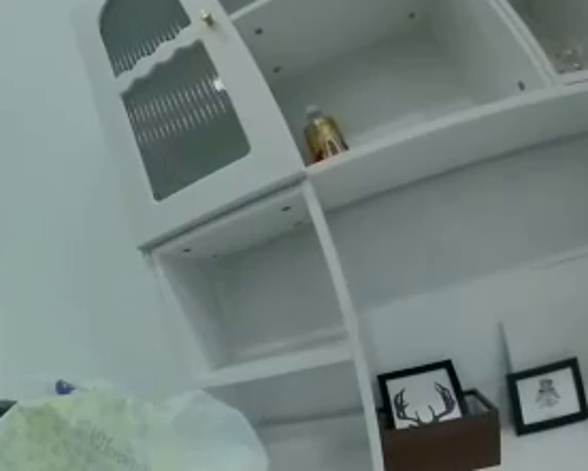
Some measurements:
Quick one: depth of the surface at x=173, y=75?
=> ~555 millimetres
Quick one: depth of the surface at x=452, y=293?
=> ~673 millimetres
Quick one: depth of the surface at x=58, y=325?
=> ~834 millimetres
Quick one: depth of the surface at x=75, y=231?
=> ~867 millimetres
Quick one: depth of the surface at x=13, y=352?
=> ~864 millimetres
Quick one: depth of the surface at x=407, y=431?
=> ~488 millimetres
